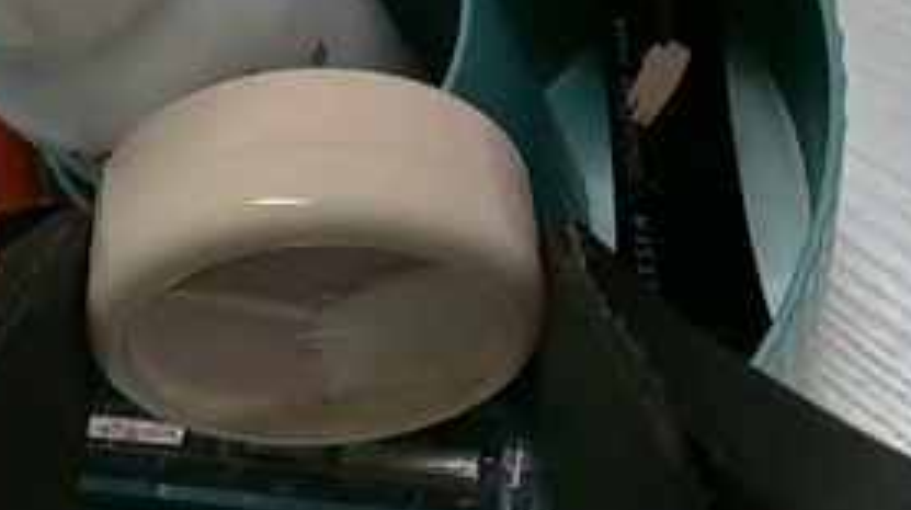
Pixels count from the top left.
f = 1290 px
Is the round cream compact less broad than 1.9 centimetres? no
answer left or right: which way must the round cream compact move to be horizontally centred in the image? right
